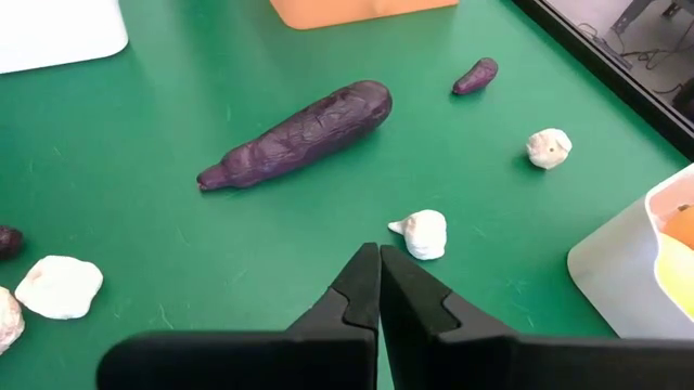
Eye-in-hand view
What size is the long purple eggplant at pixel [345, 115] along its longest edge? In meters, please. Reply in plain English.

Probably 0.154 metres.

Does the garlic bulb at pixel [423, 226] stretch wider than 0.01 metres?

yes

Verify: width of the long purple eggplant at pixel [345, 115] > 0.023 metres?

yes

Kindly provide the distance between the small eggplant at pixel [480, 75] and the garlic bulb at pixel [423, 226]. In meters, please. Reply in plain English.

I'd say 0.193 metres.

